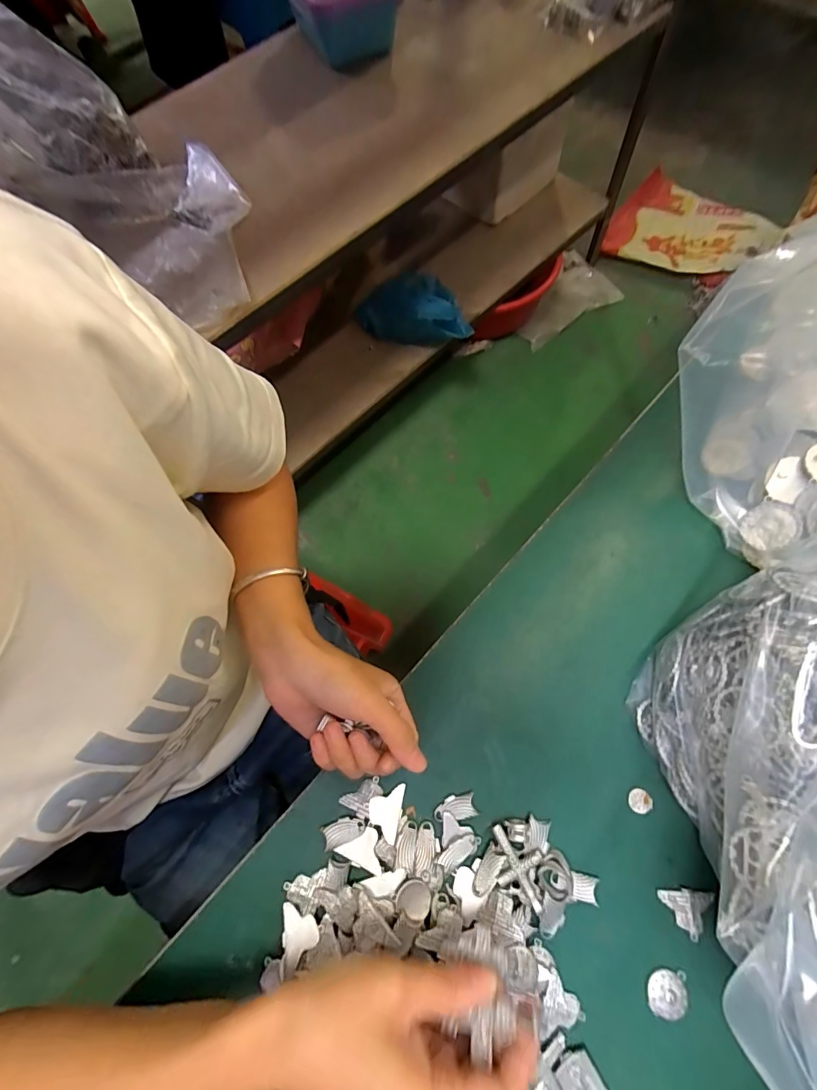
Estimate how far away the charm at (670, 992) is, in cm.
27.3
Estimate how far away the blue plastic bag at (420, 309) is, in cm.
111.8
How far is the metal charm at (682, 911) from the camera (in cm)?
28.7
